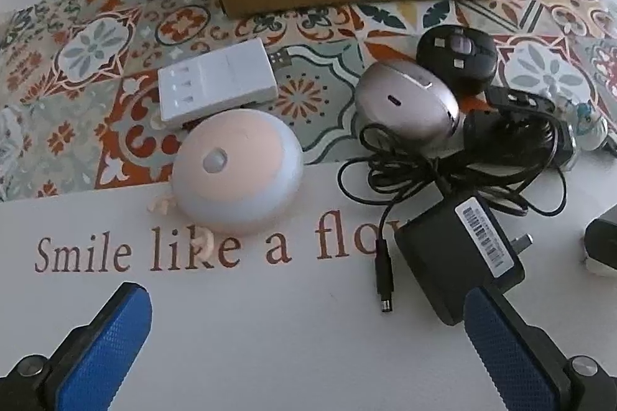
Q1. Sweeping the white charger cube at (230,76) closer to the silver mouse at (399,96): fingers go on which side of the white charger cube at (230,76), right or left, in the camera view?
A1. left

Q2. Suppose the white charger cube at (230,76) was accidentally set down in the silver mouse at (399,96)'s spot. To return it, should it go left or right in this view?
A2. left

